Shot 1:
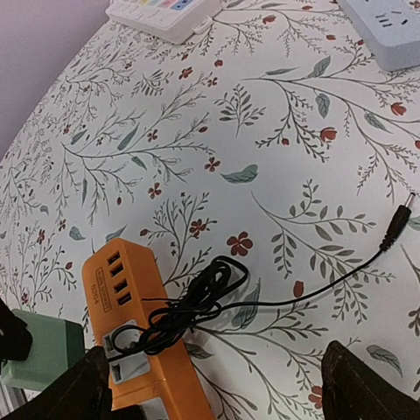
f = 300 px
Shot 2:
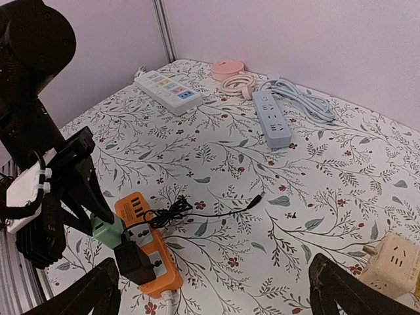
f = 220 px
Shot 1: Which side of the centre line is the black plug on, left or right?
right
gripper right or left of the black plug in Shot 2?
right
